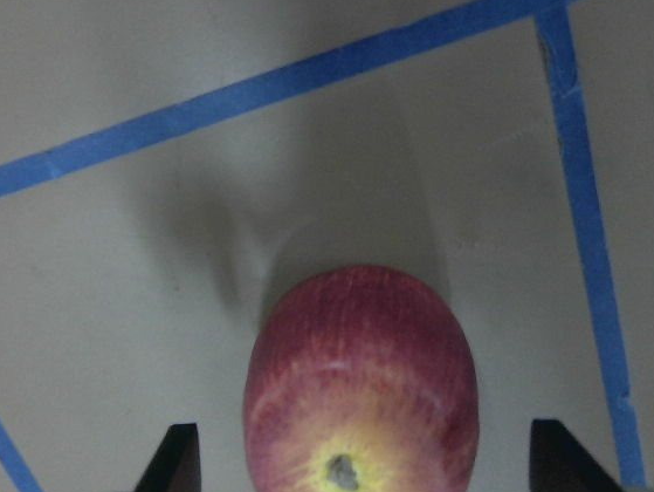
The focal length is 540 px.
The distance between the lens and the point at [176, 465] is 12.5 cm.
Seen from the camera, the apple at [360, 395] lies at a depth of 13.7 cm.
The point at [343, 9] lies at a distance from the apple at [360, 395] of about 10.9 cm.
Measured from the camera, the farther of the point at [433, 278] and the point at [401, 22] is the point at [433, 278].
